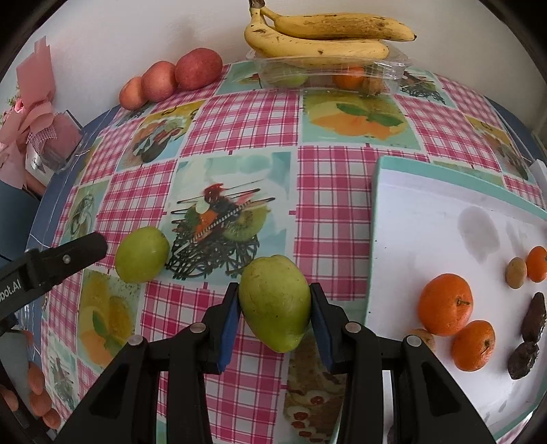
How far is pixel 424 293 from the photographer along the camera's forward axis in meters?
0.097

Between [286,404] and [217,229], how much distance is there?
0.460ft

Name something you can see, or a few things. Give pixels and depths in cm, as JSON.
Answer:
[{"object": "oval green fruit", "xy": [275, 302], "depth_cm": 9.4}, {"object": "white tray", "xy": [393, 191], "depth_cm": 14.0}]

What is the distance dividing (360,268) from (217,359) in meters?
0.106

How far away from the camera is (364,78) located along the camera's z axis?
0.571 feet

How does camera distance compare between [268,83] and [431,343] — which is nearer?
[431,343]

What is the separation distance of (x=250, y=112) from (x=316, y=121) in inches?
2.94

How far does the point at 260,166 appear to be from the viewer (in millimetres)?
172

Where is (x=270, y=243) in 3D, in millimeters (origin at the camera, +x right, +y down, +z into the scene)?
(-1, 6, 150)

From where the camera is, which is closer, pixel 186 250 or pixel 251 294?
pixel 251 294

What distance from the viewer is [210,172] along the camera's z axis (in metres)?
0.181

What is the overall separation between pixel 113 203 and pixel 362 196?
26.9 cm

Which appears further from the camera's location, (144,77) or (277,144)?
(144,77)

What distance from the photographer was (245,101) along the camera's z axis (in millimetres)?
218

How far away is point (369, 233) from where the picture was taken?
13.9 cm

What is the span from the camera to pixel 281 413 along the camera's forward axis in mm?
104

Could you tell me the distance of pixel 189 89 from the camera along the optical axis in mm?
262

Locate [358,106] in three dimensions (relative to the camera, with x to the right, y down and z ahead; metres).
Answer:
(0.093, -0.139, 0.182)
